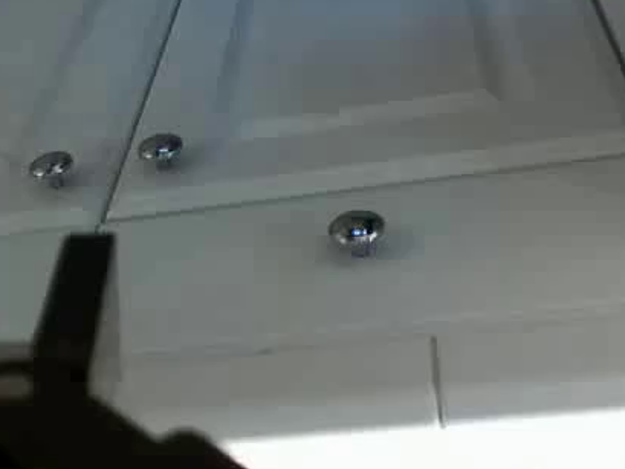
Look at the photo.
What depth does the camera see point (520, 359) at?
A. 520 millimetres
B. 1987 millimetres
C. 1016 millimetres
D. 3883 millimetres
A
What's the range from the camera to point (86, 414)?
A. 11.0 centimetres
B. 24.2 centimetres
A
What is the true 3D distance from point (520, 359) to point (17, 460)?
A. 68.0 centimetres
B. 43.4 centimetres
B
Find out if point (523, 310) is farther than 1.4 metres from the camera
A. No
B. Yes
A
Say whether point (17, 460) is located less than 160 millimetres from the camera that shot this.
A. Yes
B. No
A
